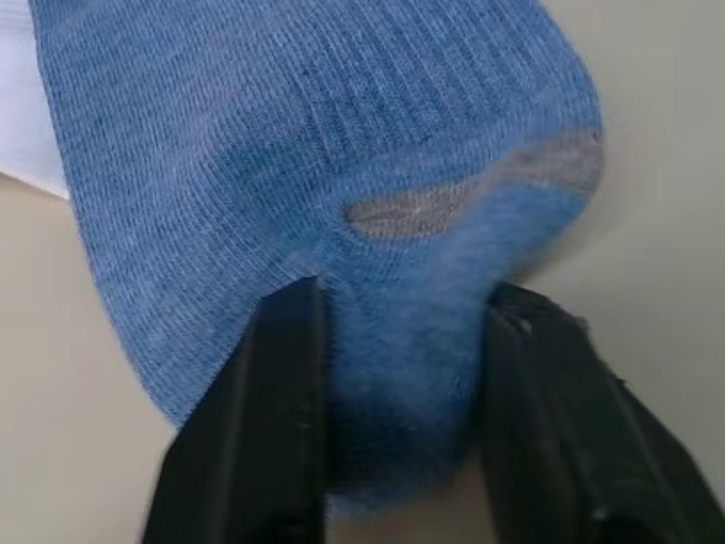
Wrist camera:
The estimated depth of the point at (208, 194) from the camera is 4.1 inches.
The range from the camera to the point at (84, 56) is 5.1 inches.
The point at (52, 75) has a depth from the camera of 5.1 inches.
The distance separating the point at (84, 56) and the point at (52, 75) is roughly 0.3 inches.
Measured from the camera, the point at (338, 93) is 4.3 inches away.
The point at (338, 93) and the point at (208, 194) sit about 1.0 inches from each other.
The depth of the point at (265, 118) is 4.3 inches.
